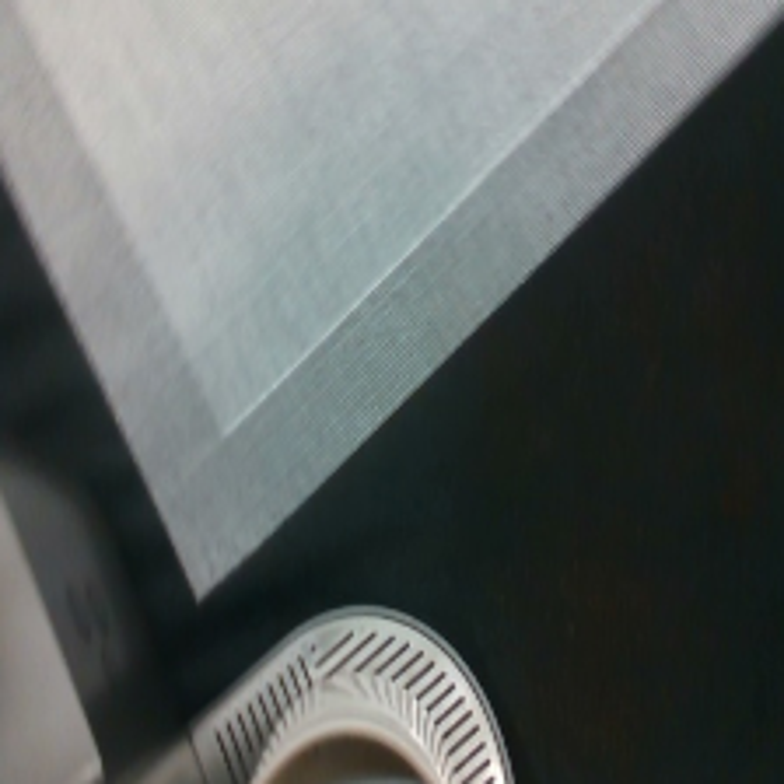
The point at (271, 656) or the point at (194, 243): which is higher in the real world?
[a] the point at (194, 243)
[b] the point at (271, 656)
b
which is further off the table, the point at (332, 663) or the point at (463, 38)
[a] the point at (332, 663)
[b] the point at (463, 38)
a
